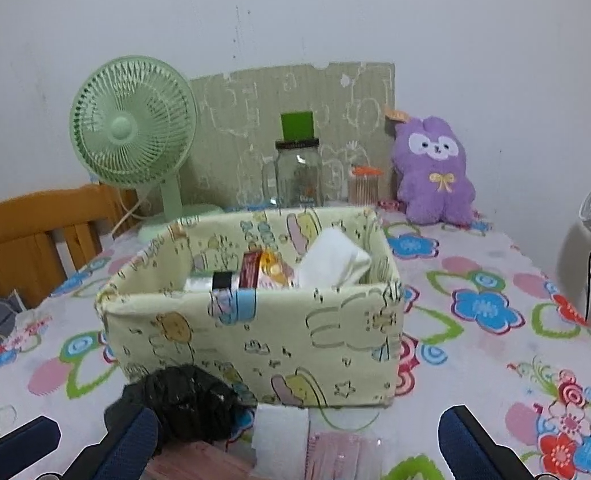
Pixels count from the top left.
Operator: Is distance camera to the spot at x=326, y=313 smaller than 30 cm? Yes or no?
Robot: Yes
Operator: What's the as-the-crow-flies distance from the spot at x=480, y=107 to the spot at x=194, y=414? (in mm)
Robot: 717 mm
